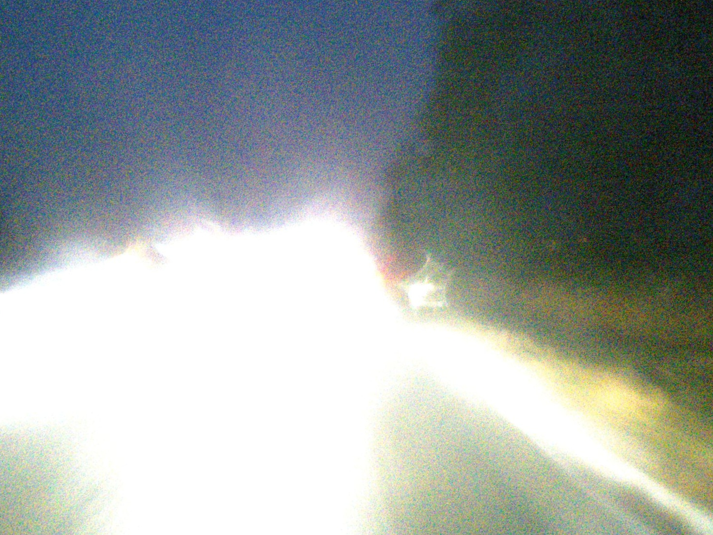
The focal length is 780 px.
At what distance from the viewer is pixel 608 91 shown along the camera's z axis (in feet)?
68.4

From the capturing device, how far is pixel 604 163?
72.6ft

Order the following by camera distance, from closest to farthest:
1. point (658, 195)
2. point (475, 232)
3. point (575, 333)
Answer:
point (575, 333)
point (658, 195)
point (475, 232)

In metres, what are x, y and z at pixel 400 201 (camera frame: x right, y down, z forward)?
(3.35, -4.75, 58.84)

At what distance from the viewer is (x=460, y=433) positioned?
23.2ft

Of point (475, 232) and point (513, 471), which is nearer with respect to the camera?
point (513, 471)

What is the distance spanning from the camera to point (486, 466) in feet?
19.9

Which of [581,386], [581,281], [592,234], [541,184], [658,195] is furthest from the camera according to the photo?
[592,234]

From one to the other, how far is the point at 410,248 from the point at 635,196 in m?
47.8

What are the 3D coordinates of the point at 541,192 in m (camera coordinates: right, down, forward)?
(8.55, -3.33, 36.21)

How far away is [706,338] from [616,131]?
8675 mm

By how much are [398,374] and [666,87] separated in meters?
11.3

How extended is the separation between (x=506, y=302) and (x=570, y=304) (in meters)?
8.46

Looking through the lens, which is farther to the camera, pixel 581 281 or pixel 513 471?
pixel 581 281

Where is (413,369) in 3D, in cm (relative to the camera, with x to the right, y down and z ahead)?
(83, 142, 1145)

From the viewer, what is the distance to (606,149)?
2163cm

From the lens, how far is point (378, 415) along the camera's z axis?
7.86m

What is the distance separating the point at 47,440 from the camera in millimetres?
6762

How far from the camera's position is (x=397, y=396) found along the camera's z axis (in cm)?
912

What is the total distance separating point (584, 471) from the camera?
6.08 metres

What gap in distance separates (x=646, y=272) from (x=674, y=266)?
4.19 ft

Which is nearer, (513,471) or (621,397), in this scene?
(513,471)

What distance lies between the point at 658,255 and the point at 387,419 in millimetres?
15211
